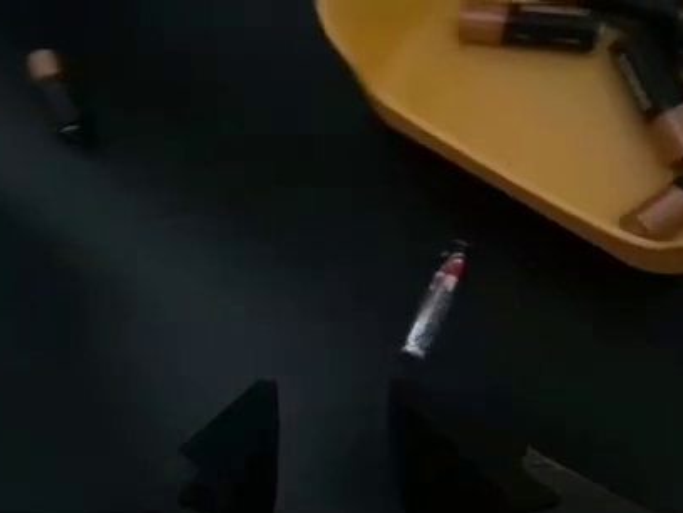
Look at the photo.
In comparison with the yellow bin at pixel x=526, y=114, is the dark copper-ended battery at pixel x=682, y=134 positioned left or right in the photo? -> right
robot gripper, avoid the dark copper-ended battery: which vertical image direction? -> down
